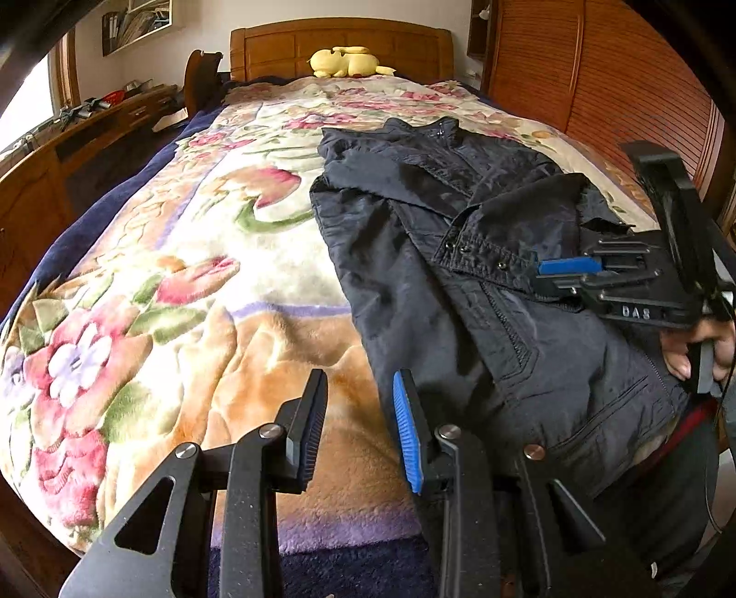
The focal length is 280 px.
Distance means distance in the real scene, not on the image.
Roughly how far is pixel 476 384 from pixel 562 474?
0.079 meters

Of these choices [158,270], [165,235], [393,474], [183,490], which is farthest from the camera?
[165,235]

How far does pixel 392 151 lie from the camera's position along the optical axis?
36.0cm

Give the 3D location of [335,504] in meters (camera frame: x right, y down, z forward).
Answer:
(-0.011, 0.081, 0.097)

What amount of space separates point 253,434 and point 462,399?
0.095m

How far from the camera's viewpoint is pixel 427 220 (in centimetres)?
27.0

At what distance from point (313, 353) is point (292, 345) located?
14 millimetres

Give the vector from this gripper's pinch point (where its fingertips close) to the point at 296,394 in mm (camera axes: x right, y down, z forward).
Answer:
(-32, 8, 4)

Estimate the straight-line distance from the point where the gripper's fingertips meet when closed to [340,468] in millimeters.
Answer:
42

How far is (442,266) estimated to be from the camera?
21.9 cm

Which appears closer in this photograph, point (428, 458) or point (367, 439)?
point (428, 458)

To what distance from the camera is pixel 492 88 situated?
46.11 inches

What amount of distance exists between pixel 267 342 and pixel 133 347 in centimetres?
11.7

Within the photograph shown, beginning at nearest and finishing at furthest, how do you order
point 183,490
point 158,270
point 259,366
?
point 183,490 < point 259,366 < point 158,270

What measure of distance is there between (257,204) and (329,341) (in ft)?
0.736

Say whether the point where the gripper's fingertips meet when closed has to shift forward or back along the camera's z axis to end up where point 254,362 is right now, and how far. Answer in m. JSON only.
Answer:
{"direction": "forward", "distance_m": 0.024}

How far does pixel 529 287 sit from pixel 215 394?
22.7 cm

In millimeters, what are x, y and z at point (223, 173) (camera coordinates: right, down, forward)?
(-228, -224, 393)

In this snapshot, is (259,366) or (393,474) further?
(259,366)

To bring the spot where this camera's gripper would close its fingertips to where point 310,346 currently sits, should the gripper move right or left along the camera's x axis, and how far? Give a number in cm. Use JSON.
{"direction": "left", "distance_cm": 3.2}

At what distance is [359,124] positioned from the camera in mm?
590

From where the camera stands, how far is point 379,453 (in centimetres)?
11.5

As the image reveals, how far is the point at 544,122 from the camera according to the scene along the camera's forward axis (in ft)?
2.980

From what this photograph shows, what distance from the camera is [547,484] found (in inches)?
2.06

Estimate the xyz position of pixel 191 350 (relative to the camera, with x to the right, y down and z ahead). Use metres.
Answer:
(-0.114, 0.028, 0.165)

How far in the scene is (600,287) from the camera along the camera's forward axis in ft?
0.416

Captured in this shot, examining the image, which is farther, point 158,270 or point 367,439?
point 158,270
